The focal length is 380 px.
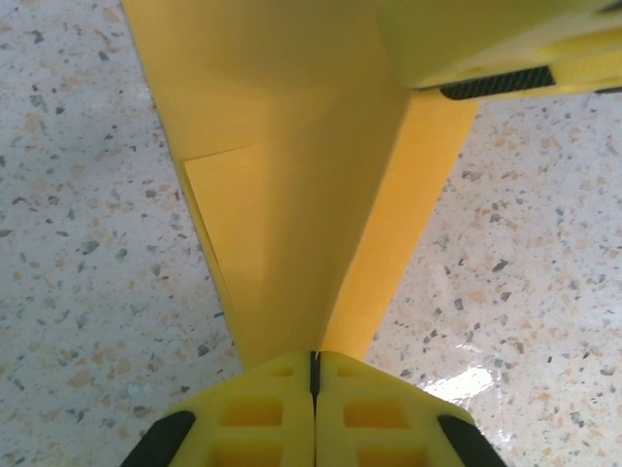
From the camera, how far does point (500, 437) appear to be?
0.355 ft

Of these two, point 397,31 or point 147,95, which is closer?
point 397,31

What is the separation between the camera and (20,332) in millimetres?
93

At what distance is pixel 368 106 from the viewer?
11.2 centimetres

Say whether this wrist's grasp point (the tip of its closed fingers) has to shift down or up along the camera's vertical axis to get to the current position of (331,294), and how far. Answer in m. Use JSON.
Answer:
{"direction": "up", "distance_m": 0.017}

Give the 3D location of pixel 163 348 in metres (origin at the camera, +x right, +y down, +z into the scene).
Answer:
(-0.038, 0.030, 0.098)

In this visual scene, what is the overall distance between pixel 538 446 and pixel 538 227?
0.065 metres

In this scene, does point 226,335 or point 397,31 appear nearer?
point 397,31

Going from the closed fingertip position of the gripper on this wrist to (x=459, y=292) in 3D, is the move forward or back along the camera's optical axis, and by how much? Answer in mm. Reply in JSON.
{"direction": "forward", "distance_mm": 18}

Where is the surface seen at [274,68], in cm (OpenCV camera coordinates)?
(-1.1, -4.8, 10.9)

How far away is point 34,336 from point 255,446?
72 mm

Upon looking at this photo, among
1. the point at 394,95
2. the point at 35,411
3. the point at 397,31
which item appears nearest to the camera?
the point at 397,31

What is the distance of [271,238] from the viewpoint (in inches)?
4.12

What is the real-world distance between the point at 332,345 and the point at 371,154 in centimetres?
5.6

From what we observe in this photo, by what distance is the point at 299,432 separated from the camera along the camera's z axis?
0.057 m

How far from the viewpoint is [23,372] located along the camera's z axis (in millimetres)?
93

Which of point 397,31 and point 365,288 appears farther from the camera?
point 365,288

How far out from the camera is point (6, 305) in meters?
0.094

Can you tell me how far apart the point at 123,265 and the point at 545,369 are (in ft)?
0.409

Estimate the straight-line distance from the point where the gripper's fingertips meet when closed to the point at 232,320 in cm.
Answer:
2.6

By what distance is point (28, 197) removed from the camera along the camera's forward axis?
3.81 inches

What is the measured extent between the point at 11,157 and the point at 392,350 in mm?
114

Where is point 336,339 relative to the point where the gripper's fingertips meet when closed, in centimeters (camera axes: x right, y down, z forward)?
(0.6, -0.5, 1.1)

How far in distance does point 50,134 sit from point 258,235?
0.200 feet

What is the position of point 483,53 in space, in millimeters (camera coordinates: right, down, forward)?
(23, -24, 50)

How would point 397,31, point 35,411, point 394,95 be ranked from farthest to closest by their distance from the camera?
point 394,95, point 35,411, point 397,31

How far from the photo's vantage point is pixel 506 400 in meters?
0.110
